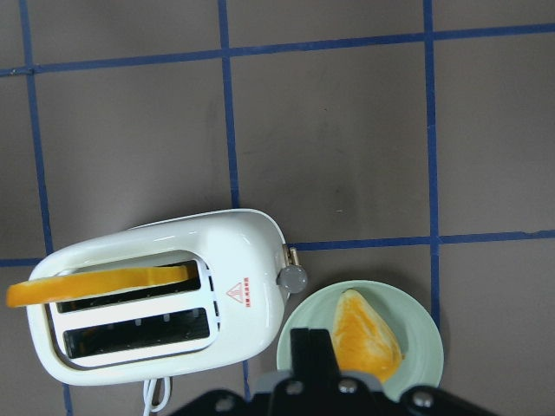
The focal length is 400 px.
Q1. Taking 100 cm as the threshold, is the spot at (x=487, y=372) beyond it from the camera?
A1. Nope.

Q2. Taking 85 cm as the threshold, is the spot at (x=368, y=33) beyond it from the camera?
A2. Nope.

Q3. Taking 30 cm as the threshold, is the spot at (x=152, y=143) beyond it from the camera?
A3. Yep.

